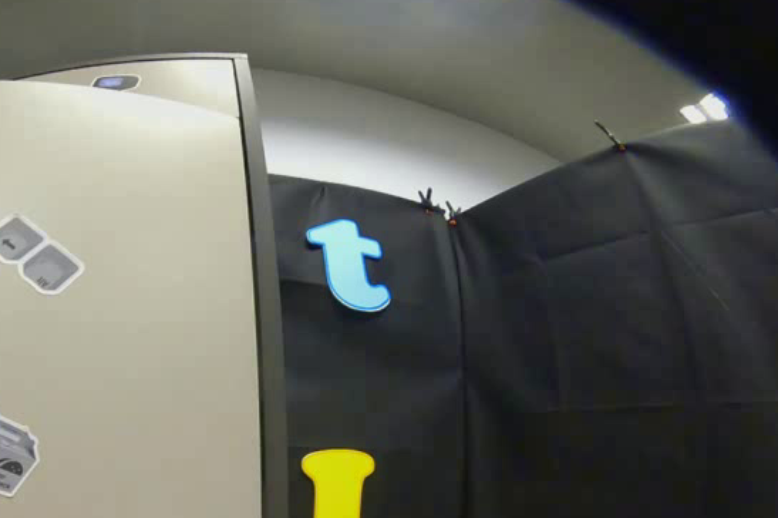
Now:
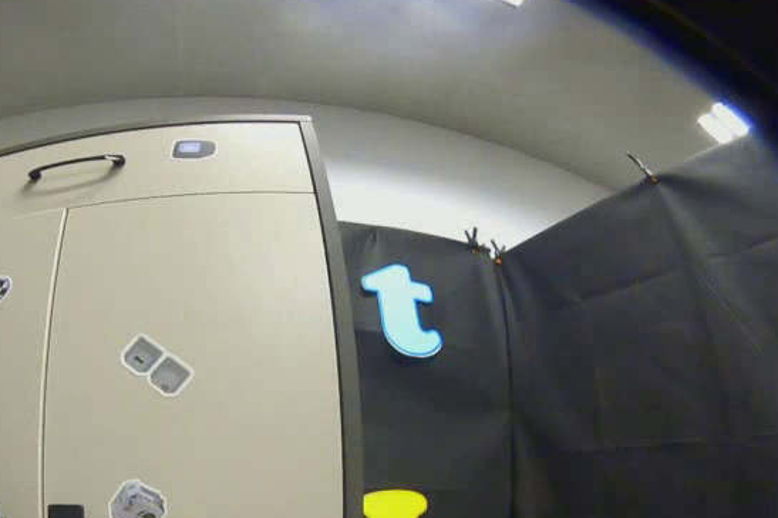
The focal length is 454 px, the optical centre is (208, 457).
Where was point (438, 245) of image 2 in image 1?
[390, 204]
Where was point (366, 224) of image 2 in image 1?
[314, 180]
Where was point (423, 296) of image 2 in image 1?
[371, 251]
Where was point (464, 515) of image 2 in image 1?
[414, 478]
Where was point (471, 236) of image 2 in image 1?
[425, 197]
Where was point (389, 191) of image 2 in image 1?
[340, 153]
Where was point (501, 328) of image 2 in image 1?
[454, 286]
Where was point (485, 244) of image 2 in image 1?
[440, 205]
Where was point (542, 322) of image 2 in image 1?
[497, 282]
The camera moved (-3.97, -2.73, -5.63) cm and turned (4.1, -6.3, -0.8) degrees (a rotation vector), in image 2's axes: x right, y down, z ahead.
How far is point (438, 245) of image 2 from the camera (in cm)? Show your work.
Match in image 1: (390, 204)
Lens distortion: too large to triangulate
Depth ≈ 107.4 cm
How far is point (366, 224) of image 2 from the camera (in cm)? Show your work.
Match in image 1: (314, 180)
Lens distortion: too large to triangulate
Depth ≈ 107.9 cm
